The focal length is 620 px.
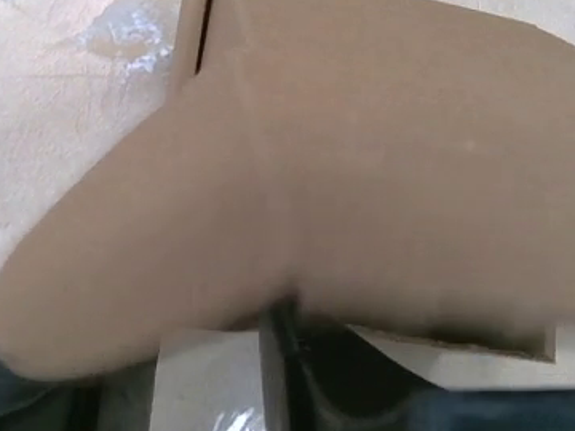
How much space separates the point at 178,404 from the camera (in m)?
0.208

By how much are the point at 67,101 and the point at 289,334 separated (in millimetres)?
152

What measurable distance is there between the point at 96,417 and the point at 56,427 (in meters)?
0.017

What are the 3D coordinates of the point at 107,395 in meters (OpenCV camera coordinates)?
(-0.024, 0.024, 0.085)

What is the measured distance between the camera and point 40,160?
20.8cm

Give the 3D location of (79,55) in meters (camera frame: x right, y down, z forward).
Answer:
(-0.076, -0.058, 0.217)

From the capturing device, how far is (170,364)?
0.687ft

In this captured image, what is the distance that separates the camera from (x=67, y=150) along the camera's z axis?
0.692 ft

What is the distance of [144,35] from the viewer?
225 mm

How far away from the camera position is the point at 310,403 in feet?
0.230

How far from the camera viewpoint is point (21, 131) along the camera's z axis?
0.208 metres

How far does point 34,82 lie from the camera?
211mm

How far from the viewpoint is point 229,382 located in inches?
8.40

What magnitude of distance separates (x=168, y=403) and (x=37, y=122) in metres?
0.105

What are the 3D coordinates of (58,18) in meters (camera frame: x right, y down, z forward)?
(-0.084, -0.072, 0.217)

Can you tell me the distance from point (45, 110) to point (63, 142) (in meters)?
0.013
